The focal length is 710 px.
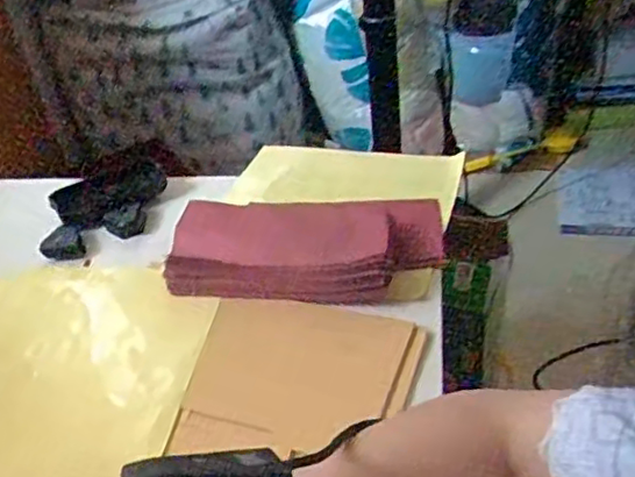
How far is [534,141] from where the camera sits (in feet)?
5.437

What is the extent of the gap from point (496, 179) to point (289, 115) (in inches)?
19.02

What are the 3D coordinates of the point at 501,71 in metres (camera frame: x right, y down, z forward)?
(0.415, -0.376, 1.610)

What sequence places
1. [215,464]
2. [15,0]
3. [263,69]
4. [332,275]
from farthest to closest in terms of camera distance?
[263,69] → [15,0] → [332,275] → [215,464]

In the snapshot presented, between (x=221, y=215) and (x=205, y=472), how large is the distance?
1.184 feet

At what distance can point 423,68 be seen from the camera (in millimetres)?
1554

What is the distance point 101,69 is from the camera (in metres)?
1.436

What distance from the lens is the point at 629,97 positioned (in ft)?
5.421

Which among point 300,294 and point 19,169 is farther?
point 19,169

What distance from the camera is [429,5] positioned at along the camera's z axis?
1.520 meters

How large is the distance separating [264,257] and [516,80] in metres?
1.227

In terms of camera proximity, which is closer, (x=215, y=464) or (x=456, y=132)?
(x=215, y=464)

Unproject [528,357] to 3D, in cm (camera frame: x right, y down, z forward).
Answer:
(27.2, 15.3, 91.5)

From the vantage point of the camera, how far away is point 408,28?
59.41 inches

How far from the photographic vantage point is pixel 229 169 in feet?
5.470

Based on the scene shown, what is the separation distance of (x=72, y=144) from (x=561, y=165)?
42.62 inches

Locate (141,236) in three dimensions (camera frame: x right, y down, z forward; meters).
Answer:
(-0.164, -0.002, 0.654)

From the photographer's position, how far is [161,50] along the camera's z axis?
1.409 m

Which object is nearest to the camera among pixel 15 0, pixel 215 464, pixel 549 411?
pixel 215 464

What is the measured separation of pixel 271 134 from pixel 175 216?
0.993 metres

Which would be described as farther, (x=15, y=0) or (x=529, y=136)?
(x=529, y=136)

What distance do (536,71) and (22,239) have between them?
48.40 inches

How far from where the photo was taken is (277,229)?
611 millimetres
